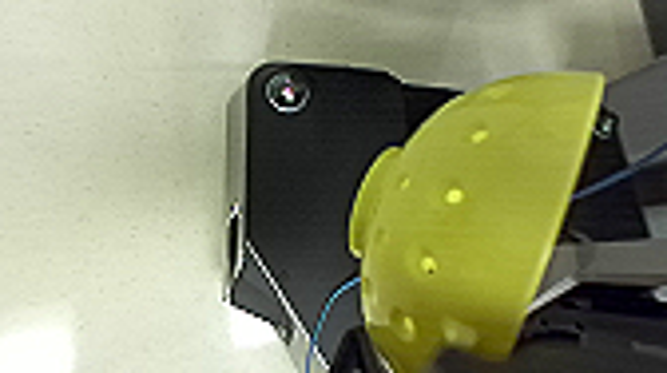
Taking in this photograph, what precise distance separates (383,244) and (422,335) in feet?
0.087

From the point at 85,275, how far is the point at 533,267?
781 millimetres

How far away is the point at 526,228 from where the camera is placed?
0.079m

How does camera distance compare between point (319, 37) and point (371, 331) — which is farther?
point (319, 37)

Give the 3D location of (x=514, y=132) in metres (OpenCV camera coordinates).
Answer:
(0.044, -0.013, 0.087)

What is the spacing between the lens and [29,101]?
0.682 meters

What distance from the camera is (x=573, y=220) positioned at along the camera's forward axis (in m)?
0.567

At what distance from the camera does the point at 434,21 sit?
0.954m

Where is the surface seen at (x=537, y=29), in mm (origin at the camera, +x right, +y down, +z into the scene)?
(598, -460, 1050)

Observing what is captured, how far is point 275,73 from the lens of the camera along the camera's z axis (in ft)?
1.562

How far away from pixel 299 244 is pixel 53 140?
22.63 inches

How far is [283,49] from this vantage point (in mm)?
821

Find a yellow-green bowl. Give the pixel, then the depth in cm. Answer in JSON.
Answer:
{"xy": [478, 208], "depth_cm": 8.6}

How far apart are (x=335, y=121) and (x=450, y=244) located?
413 millimetres

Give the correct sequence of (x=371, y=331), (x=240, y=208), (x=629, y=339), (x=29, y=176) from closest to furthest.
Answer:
(x=371, y=331)
(x=629, y=339)
(x=240, y=208)
(x=29, y=176)

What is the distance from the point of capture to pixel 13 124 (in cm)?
67.0

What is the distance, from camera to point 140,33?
0.747 meters

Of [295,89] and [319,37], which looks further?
[319,37]
